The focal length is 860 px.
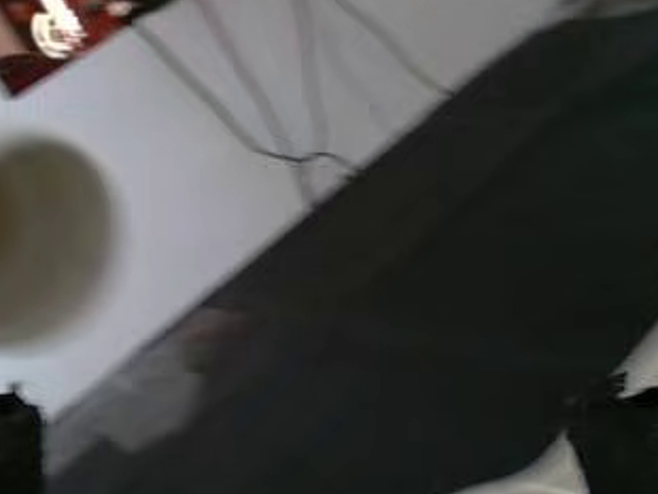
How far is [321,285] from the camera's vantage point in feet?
1.52

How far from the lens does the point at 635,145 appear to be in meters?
0.43

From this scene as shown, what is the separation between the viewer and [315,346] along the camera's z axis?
400mm

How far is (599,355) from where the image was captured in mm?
289

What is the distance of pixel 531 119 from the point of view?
1.716 feet

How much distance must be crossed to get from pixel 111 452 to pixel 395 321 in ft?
0.50

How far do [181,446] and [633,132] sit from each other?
10.39 inches

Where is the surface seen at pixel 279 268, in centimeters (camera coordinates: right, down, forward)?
(-3.1, 1.3, 52.2)

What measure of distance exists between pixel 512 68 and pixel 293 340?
0.32m

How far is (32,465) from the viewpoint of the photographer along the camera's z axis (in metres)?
0.09

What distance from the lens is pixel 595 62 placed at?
21.92 inches

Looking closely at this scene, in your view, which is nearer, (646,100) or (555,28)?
(646,100)

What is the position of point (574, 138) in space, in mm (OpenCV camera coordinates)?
(126, -55, 469)

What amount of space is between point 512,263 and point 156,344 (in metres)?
0.23

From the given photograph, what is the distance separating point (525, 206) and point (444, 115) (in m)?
0.21

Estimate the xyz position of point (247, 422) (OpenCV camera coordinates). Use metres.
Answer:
(-0.035, 0.076, 0.365)

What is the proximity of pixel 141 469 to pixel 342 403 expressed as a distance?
0.10 m

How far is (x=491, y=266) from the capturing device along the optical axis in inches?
15.24

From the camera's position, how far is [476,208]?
45.1 centimetres
